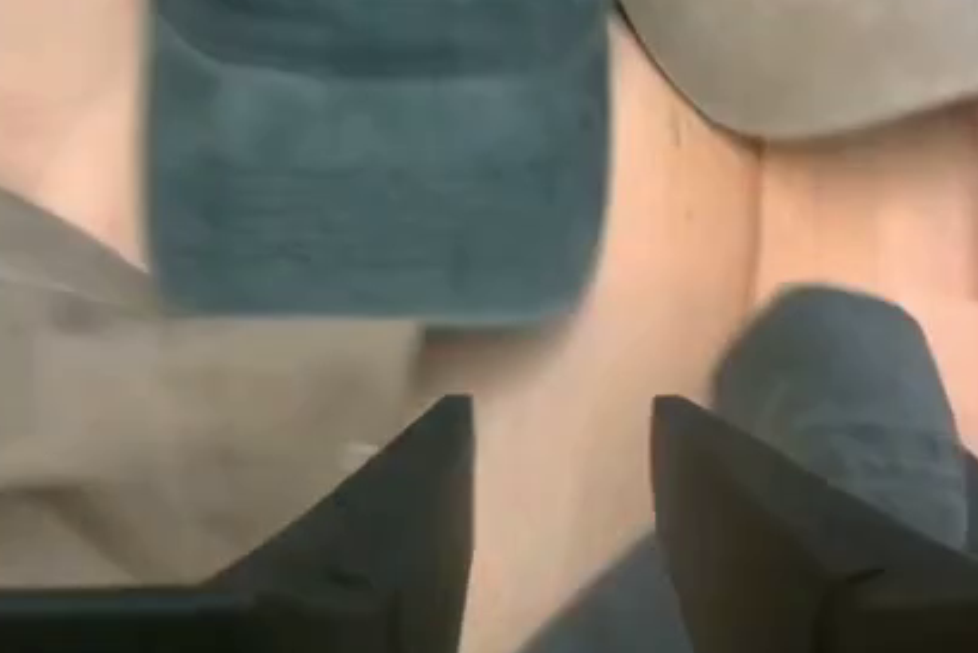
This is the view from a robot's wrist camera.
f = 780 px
If the arm slides the denim hat near (376, 92) to the right in the image, does that move it toward or away from the tan hat near (823, 8)?
[a] away from
[b] toward
Answer: b
After a quarter turn to the left, which edge would the tan hat near (823, 8) be closer to, the bottom or top?
[a] bottom
[b] top
Answer: b
